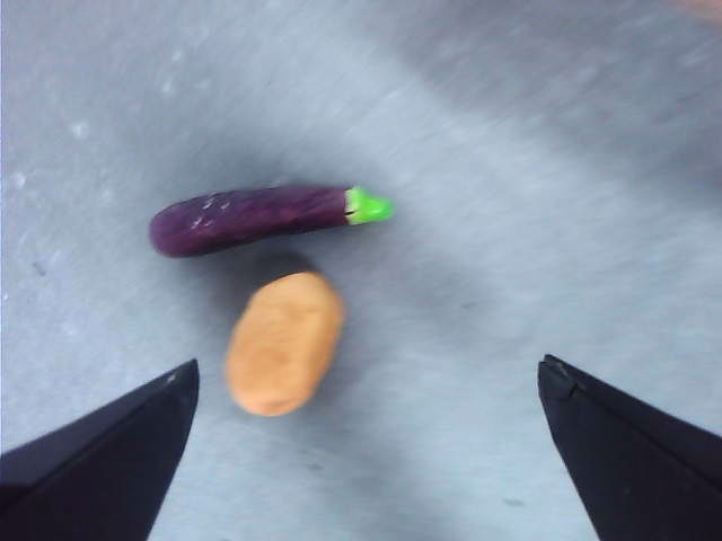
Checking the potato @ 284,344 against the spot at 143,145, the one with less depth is the potato @ 284,344.
